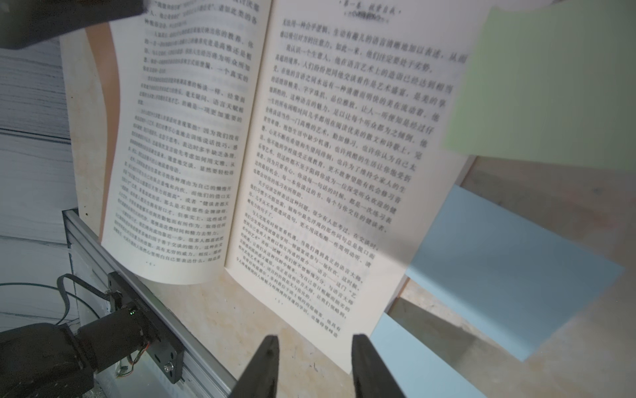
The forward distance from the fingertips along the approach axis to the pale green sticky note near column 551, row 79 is 38 mm.
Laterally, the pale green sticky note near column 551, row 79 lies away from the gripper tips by 88 mm to the right.
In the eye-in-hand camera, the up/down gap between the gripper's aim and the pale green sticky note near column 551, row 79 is 91 mm up.
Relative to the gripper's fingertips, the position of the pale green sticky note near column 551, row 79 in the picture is higher.
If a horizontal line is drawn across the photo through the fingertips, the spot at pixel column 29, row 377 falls below it.
